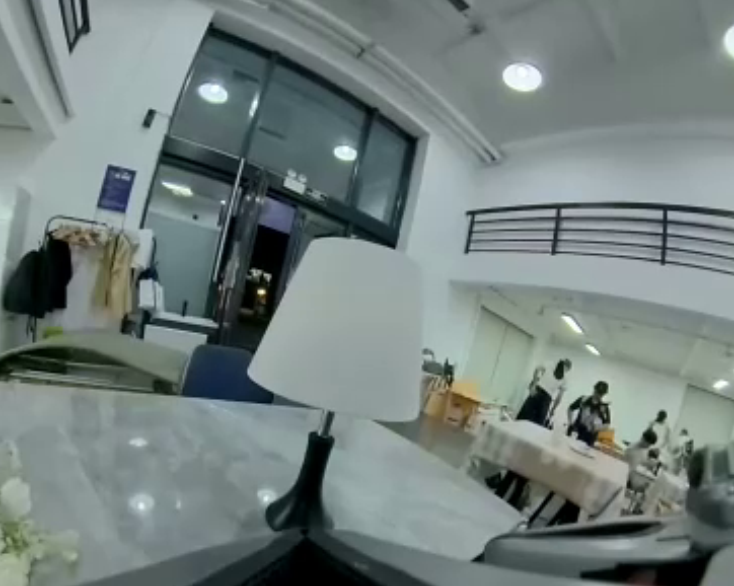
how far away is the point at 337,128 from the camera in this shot 436 cm
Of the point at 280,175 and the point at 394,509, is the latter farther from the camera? No
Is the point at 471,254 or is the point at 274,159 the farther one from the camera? The point at 471,254
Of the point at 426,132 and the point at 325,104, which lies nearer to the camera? The point at 325,104
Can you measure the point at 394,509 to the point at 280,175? 393 cm
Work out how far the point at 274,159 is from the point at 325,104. 123 cm
